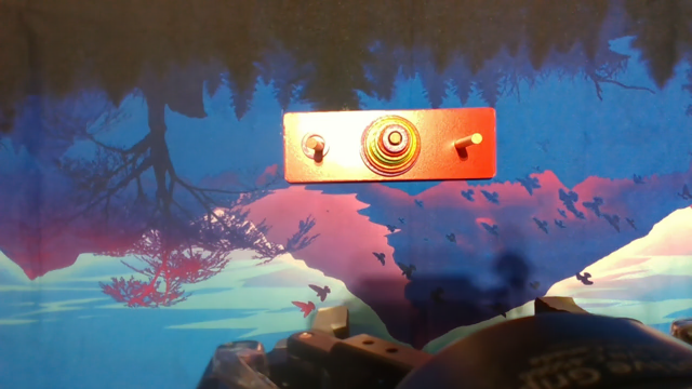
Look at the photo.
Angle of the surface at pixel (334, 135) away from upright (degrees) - 87°
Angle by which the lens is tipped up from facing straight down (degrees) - 1°
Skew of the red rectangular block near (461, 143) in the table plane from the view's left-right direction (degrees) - 1°
